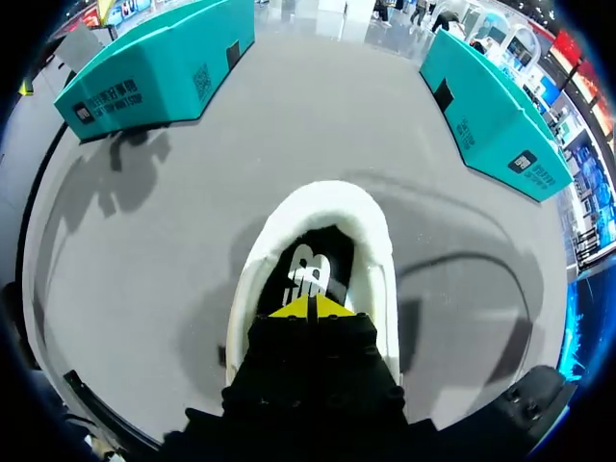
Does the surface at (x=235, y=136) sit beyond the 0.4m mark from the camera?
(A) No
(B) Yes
A

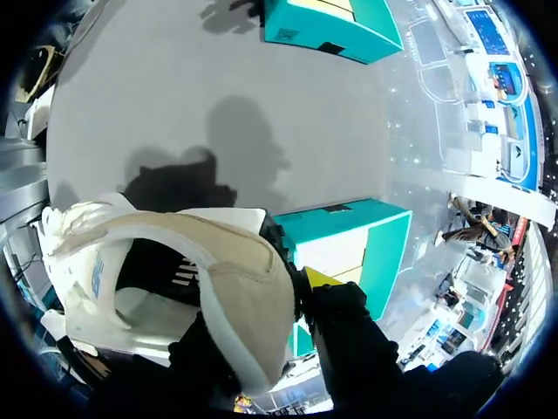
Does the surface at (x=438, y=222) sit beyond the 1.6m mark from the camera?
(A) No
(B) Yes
A

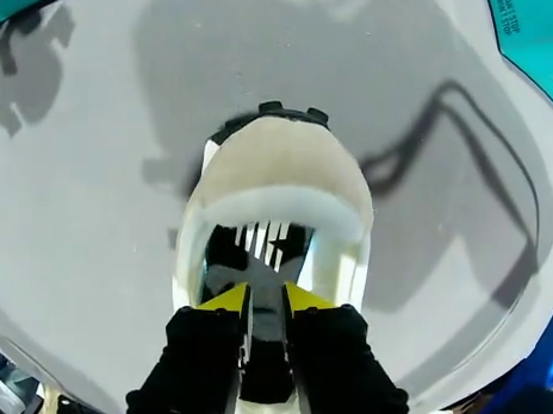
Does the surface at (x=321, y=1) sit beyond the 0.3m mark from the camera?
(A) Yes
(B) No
B

